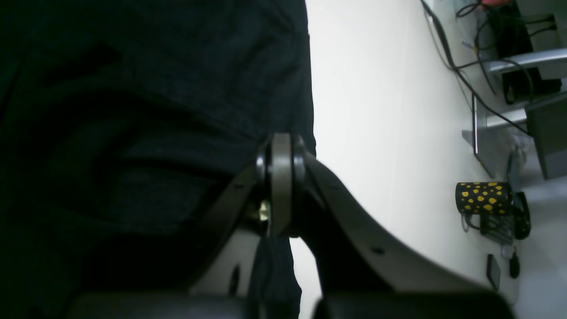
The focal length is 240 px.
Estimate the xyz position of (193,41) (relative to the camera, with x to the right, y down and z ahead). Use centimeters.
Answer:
(-7.4, -9.7, 19.9)

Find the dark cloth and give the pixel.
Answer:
(155,111)

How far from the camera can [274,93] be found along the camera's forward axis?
0.251 metres

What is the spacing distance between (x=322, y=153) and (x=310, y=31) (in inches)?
6.27

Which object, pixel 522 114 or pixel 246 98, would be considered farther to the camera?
pixel 522 114

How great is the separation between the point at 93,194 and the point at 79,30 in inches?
4.16

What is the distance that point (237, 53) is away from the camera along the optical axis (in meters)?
0.222

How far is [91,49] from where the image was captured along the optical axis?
6.21 inches

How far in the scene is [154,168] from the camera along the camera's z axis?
0.579ft

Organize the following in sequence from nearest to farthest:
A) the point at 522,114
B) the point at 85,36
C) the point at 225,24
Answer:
the point at 85,36 < the point at 225,24 < the point at 522,114

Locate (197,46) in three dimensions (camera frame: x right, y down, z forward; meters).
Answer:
(-0.072, -0.094, 0.201)

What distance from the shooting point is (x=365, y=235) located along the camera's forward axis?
0.061m

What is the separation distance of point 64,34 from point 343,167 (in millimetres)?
306

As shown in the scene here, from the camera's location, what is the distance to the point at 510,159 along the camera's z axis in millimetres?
909

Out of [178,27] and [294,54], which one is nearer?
[178,27]

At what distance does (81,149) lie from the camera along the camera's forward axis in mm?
151

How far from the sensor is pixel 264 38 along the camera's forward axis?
9.53 inches

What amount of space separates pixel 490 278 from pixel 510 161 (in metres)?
0.466
